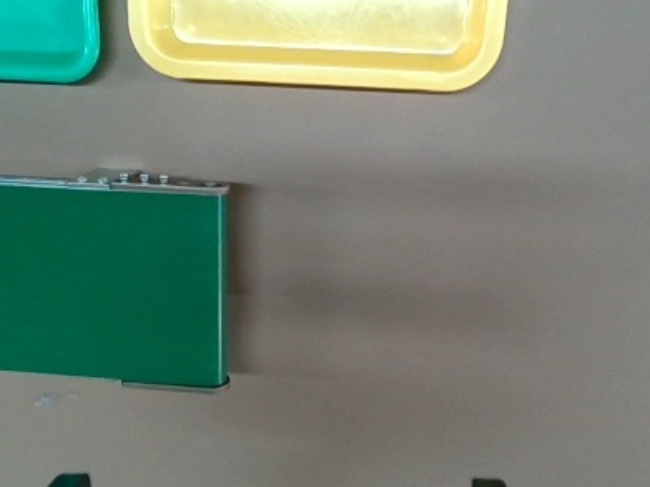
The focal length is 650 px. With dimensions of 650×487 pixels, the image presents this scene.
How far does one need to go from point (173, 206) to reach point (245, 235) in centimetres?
8.6

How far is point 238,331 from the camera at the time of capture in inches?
21.74

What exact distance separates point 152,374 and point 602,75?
1.332 feet

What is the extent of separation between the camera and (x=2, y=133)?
1.711ft

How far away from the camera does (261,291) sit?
54.1 centimetres

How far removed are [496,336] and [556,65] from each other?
0.220 m

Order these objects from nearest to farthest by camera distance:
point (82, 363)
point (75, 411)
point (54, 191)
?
point (54, 191), point (82, 363), point (75, 411)

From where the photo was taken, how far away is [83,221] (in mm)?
461

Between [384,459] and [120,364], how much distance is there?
25.0 centimetres

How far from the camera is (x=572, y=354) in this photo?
53.5cm

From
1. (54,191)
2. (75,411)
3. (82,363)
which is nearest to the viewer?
(54,191)

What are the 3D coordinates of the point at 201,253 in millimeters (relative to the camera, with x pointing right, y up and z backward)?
(-89, -7, -465)

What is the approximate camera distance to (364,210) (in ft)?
1.689

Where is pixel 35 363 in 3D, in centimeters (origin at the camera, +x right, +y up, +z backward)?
(-22.4, -9.3, -49.5)

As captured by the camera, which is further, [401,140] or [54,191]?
[401,140]

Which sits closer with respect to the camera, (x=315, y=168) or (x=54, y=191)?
(x=54, y=191)

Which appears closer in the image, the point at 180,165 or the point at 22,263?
the point at 22,263

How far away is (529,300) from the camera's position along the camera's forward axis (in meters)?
0.525

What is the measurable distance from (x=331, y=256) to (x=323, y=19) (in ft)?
0.602

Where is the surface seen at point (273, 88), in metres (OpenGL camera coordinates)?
(-0.039, 0.118, -0.495)

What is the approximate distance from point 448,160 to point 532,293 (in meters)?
0.131

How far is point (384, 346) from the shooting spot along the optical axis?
0.546m

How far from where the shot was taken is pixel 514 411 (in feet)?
1.816
